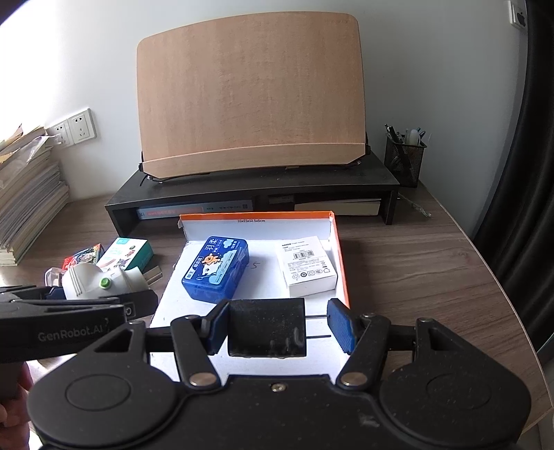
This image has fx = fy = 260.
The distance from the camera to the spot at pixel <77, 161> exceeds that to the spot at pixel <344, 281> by 27.2 centimeters.
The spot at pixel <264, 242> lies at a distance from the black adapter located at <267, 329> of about 25.9 centimeters.
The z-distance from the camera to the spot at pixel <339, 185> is 35.8 centimeters.
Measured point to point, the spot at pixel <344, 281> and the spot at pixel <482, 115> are 61.3 centimeters apart.
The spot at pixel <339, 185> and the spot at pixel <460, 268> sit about 22.3 centimeters from each other.
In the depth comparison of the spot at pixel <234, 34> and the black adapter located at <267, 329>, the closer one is the black adapter located at <267, 329>.
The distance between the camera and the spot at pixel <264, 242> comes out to 37.9 centimeters.
